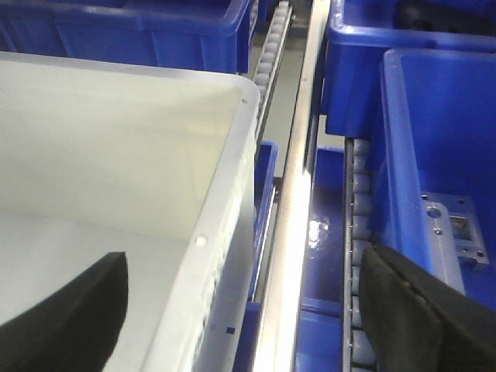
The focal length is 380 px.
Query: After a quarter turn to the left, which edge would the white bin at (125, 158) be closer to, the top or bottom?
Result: bottom
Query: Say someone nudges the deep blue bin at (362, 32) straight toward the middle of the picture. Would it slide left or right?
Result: left
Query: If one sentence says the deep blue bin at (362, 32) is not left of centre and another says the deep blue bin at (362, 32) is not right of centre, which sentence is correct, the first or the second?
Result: the first
